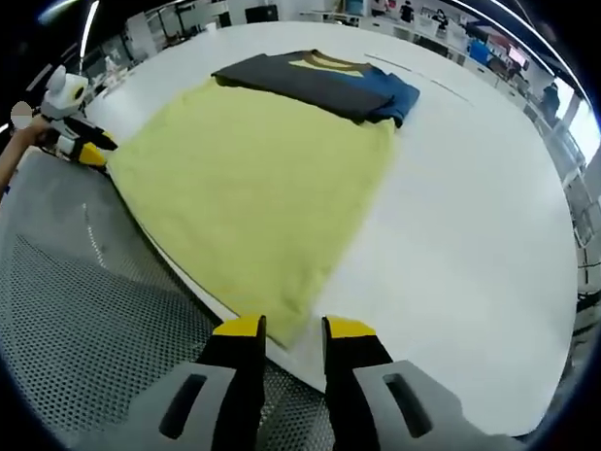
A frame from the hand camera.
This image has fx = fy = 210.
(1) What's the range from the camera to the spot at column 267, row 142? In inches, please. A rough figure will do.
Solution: Around 8 inches.
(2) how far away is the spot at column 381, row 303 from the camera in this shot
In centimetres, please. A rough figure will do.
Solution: Around 13 centimetres.
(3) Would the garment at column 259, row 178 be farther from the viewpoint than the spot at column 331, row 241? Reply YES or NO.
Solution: YES.
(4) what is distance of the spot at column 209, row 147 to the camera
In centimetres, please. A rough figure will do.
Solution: Around 20 centimetres.
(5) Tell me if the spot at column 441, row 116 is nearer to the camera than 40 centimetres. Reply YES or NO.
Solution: YES.
